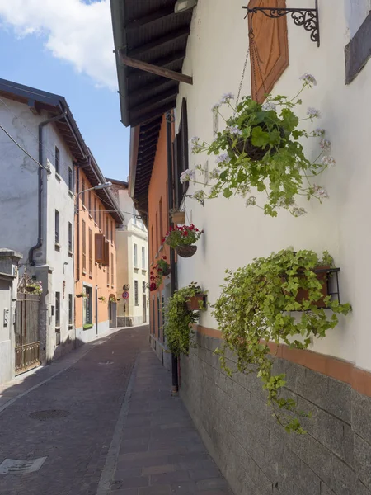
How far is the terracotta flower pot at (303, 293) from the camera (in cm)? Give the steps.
Opposite edges: (319, 266), (319, 307)
Physical span ≈ 20.2 cm
Span in the image = 307 - 266 = 41 px
Focal length ≈ 490 px
Distance = focal length * physical span / span in the image = 490 * 20.2 / 41 = 241.4 cm
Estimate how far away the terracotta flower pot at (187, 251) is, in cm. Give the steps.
Opposite edges: (174, 250), (196, 250)
Physical span ≈ 30.6 cm
Span in the image = 196 - 174 = 22 px
Distance = focal length * physical span / span in the image = 490 * 30.6 / 22 = 681.5 cm
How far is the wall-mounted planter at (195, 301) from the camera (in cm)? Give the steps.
Opposite edges: (186, 302), (206, 301)
Physical span ≈ 26.8 cm
Span in the image = sqrt((206 - 186)^2 + (302 - 301)^2) = 20 px
Distance = focal length * physical span / span in the image = 490 * 26.8 / 20 = 656.6 cm
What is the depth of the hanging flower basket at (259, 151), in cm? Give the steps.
Opposite edges: (233, 152), (284, 129)
Physical span ≈ 28.7 cm
Span in the image = sqrt((284 - 233)^2 + (152 - 129)^2) = 56 px
Distance = focal length * physical span / span in the image = 490 * 28.7 / 56 = 251.1 cm
